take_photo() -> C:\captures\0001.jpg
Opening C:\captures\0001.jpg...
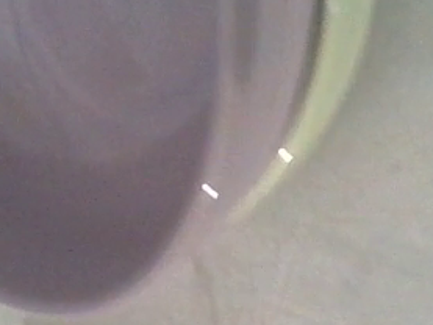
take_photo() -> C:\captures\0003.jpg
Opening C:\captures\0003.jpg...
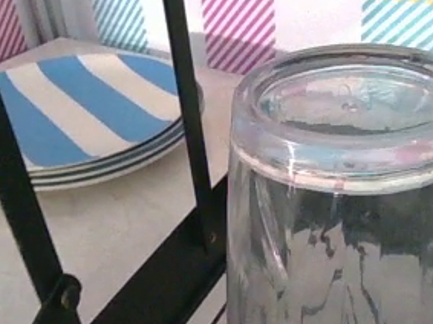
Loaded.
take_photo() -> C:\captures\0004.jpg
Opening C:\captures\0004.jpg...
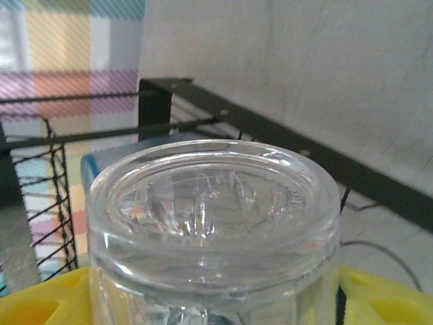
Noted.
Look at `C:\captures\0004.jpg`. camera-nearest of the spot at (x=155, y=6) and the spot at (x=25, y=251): The spot at (x=25, y=251)
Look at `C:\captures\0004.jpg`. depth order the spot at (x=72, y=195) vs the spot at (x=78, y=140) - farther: The spot at (x=72, y=195)
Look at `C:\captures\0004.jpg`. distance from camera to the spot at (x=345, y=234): 27 centimeters
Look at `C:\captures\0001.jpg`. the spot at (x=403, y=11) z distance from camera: 18 centimeters
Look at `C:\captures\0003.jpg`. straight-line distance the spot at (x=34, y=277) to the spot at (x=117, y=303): 6 centimeters
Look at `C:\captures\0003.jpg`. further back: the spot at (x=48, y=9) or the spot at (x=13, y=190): The spot at (x=48, y=9)
